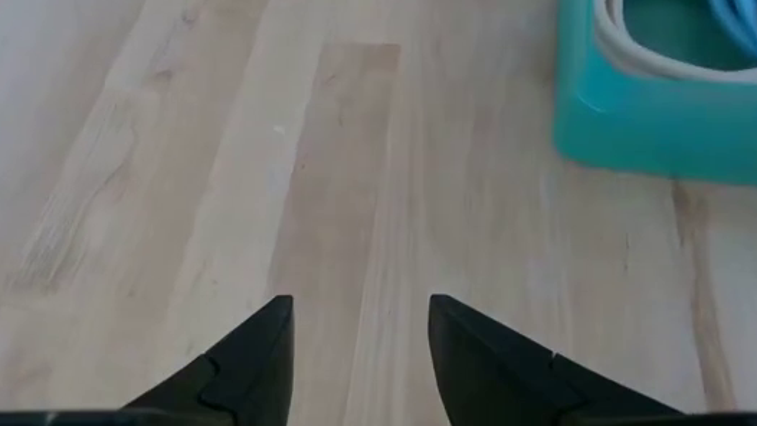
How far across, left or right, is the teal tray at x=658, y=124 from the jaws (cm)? 13.7 cm right.
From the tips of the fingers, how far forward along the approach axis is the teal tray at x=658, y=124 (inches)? 4.2 in.
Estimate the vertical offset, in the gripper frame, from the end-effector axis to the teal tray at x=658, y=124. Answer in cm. 3.0 cm up.
